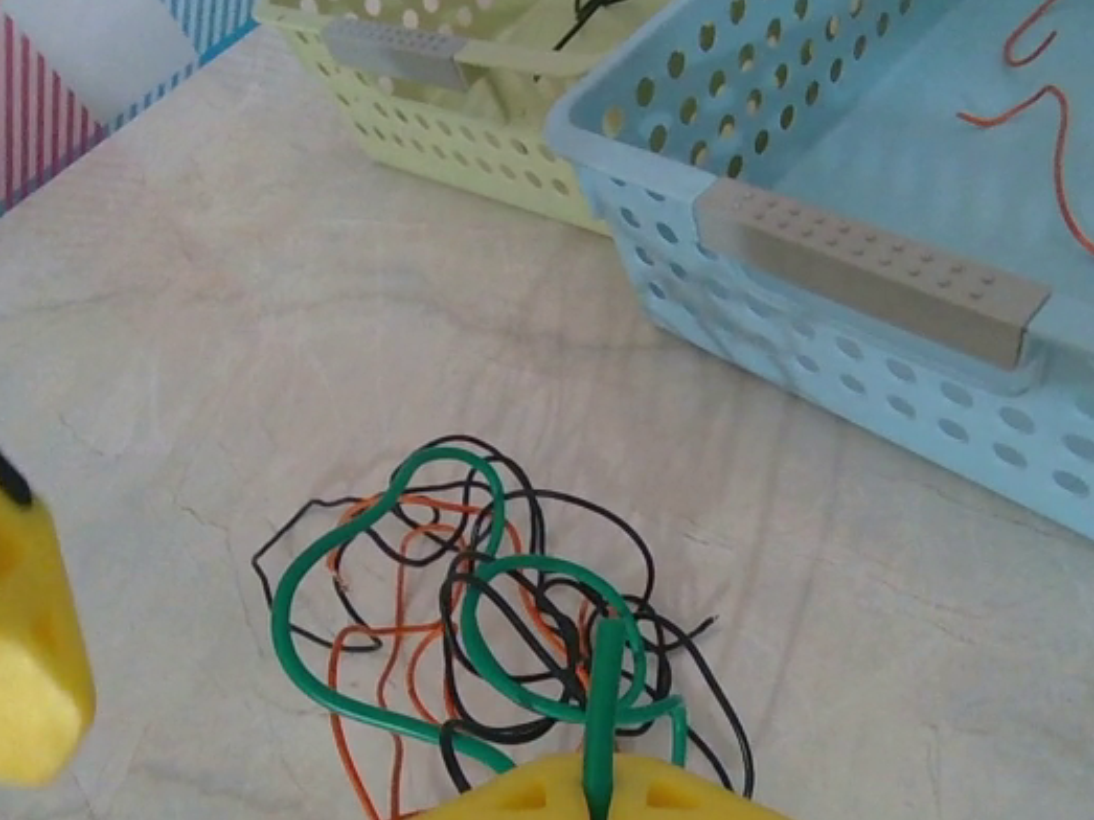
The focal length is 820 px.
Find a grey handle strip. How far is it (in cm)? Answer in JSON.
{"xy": [969, 306], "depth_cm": 15.2}
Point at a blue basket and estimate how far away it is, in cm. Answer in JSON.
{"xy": [862, 247], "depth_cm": 16.6}
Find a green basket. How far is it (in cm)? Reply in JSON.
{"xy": [444, 76], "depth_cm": 27.8}
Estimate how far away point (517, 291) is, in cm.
32.2
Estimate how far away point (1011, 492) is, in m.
0.210
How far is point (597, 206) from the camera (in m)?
0.245
